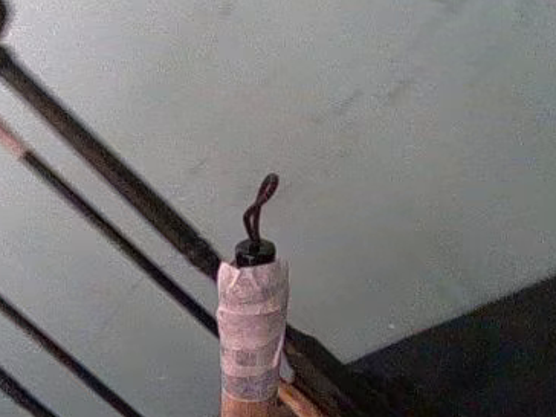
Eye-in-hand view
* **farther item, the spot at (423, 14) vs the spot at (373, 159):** spot at (373, 159)
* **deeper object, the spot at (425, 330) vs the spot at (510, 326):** spot at (425, 330)
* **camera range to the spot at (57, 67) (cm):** 47
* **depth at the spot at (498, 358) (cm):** 40
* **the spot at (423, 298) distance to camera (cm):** 48
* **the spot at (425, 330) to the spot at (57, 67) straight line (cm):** 36
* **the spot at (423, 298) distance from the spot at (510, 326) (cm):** 8
